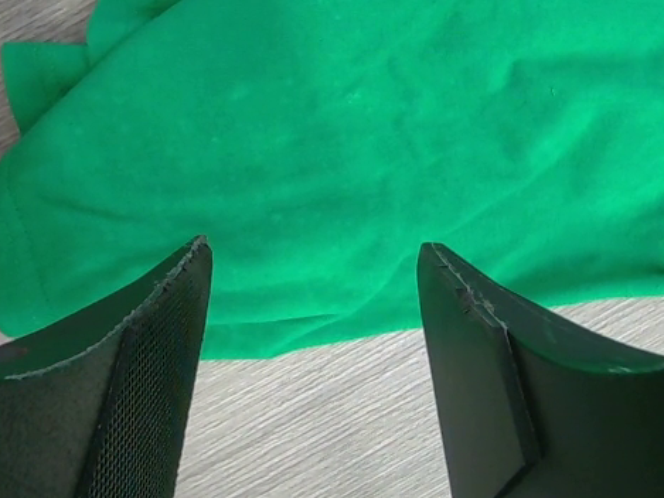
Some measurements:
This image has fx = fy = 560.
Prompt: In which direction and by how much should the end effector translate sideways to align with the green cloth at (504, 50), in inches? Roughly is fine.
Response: About 3 inches to the right.

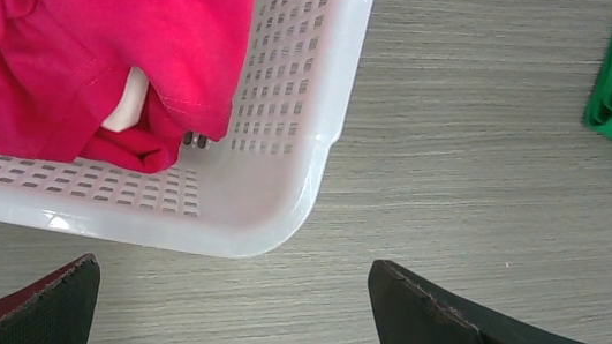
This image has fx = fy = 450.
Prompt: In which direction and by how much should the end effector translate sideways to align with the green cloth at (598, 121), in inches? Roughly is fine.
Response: About 11 inches to the right.

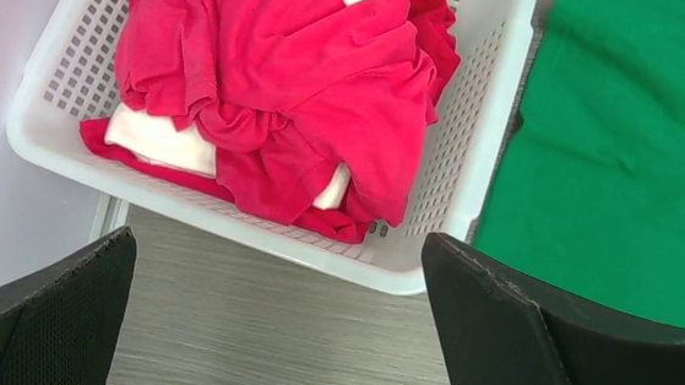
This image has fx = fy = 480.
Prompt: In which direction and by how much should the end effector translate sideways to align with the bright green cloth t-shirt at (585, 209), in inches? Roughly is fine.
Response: About 9 inches to the right.

